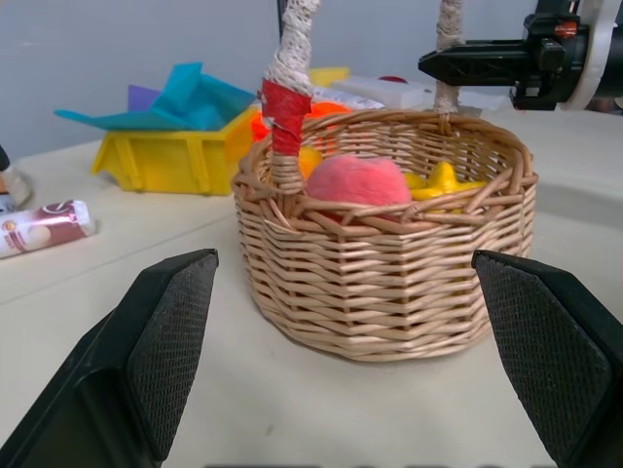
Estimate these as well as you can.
Query: Work out how far the surface at (329, 357) is from the camera's viewpoint. Tell me briefly.
Result: 0.237 m or so.
Query: Depth of the surface at (400, 414) from the viewer? Tell me briefly.
Result: Somewhere near 0.203 m.
Query: What's the z-distance of the surface at (348, 314) from the camera? Answer in a sentence.
Result: It's roughly 0.215 m from the lens.
Query: Could you estimate how far the surface at (604, 310) is from the camera? Answer in a sentence.
Result: The depth is 0.066 m.
Query: Where along the depth axis is the surface at (311, 200), counting from the camera? Answer in a sentence.
Result: The camera is 0.195 m from the surface at (311, 200).
Query: Depth to the surface at (396, 197), please. Tell me briefly.
Result: About 0.210 m.
